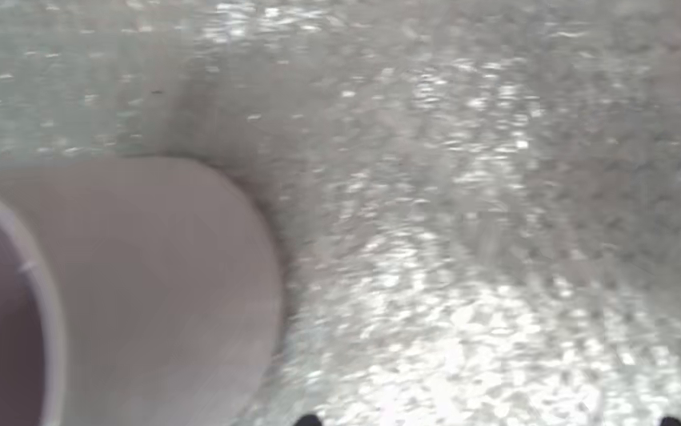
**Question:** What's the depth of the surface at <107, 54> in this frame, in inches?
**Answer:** 10.3 in.

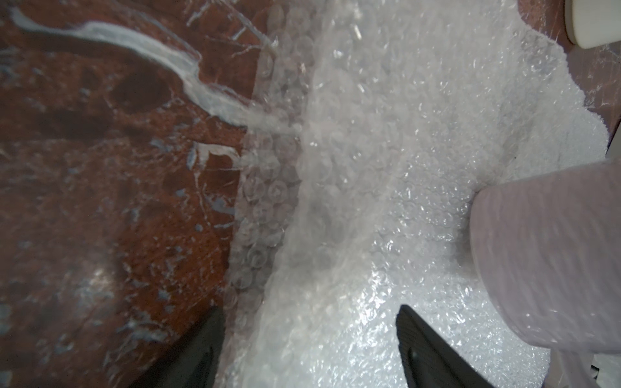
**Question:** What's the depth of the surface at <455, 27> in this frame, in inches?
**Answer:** 5.3 in.

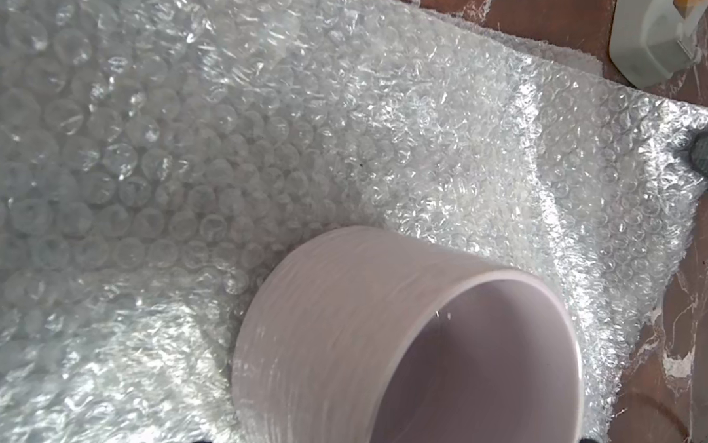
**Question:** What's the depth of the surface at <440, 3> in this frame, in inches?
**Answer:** 8.8 in.

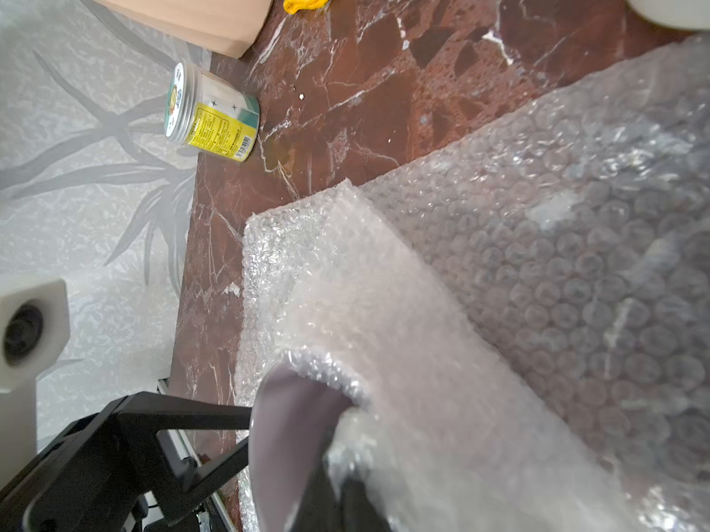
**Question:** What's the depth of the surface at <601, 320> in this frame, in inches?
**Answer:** 5.1 in.

